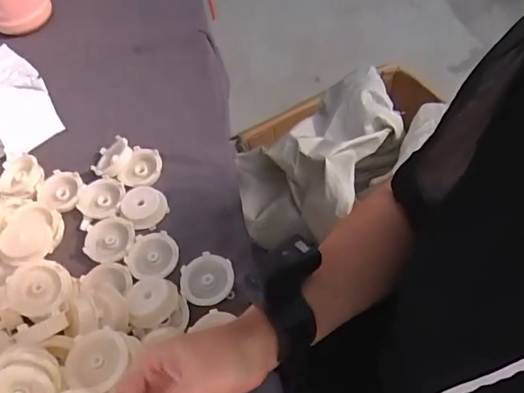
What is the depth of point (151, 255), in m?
0.48
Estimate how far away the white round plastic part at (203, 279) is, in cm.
46.2
